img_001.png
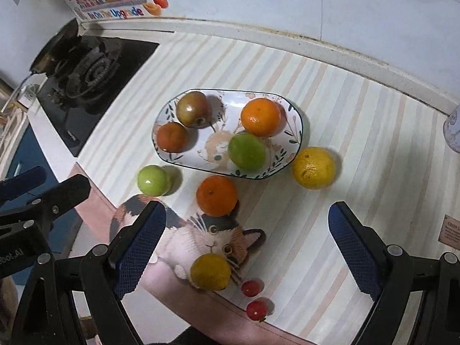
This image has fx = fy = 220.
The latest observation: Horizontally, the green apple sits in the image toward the left.
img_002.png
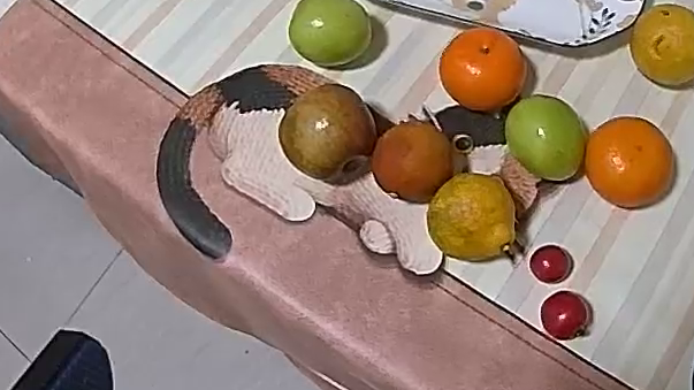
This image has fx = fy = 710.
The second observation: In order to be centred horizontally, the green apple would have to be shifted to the left.
